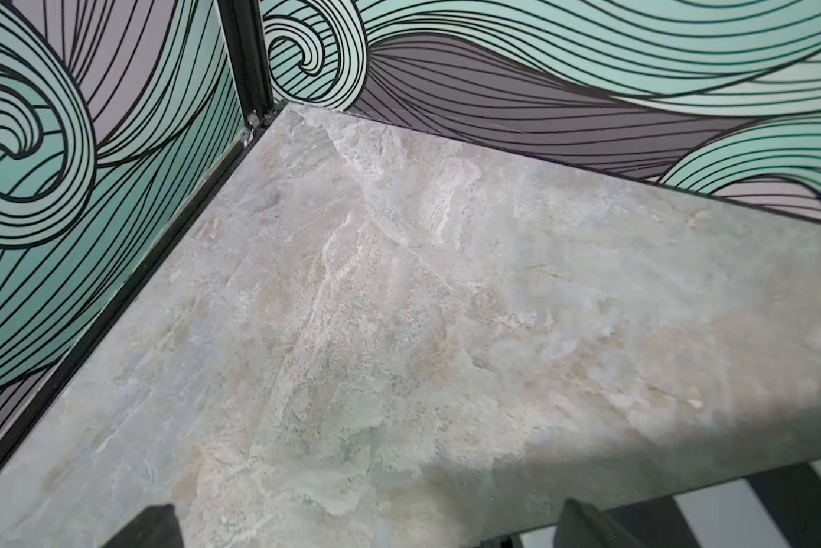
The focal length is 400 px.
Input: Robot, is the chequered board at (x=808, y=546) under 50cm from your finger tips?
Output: yep
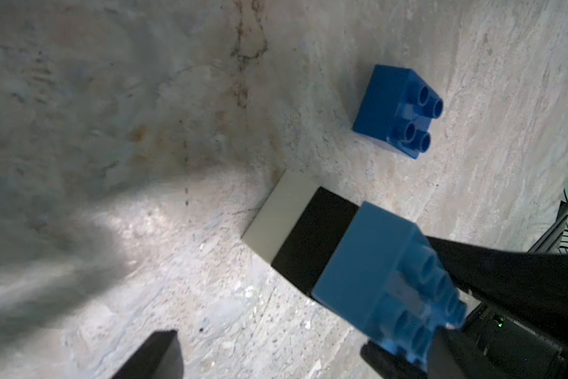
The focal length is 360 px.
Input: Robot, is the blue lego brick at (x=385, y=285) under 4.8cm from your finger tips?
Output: yep
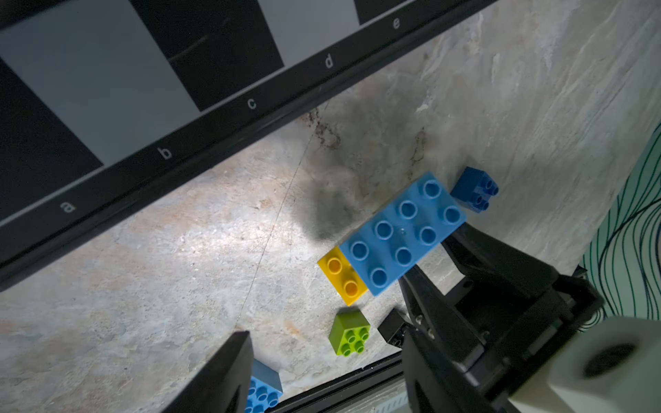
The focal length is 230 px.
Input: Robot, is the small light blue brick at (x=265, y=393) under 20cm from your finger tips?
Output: yep
